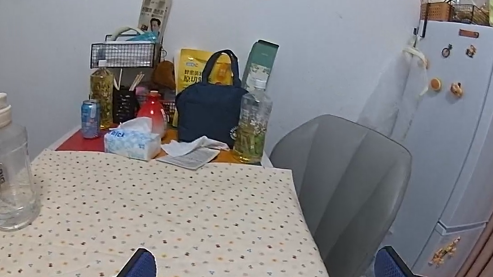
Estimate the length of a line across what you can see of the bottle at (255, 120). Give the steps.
Actual size ≈ 7.7 cm
Endpoints: (239, 118), (267, 123)
Size in pixels = √((267 - 239)² + (123 - 118)²) = 28 px
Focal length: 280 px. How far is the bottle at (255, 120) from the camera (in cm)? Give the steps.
Distance = focal length · actual size / size in pixels = 280 · 7.7 / 28 = 77.0 cm
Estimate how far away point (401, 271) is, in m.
0.09
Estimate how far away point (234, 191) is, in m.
0.62
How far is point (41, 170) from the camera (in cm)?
50.6
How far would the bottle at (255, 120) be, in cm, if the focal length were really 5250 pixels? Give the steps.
Distance = focal length · actual size / size in pixels = 5250 · 7.7 / 28 = 1443.8 cm
